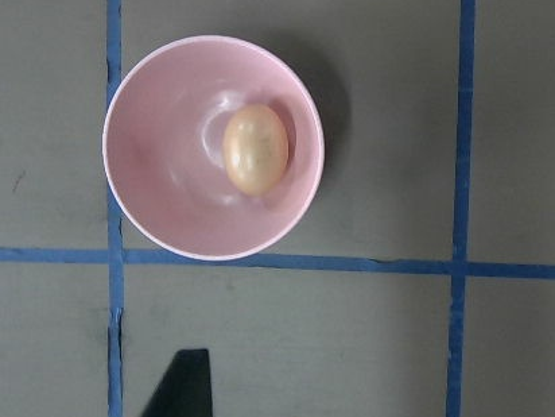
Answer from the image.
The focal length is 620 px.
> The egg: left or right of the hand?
Left
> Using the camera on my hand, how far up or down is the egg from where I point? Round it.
Up 3 centimeters
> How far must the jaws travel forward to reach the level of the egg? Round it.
24 centimeters
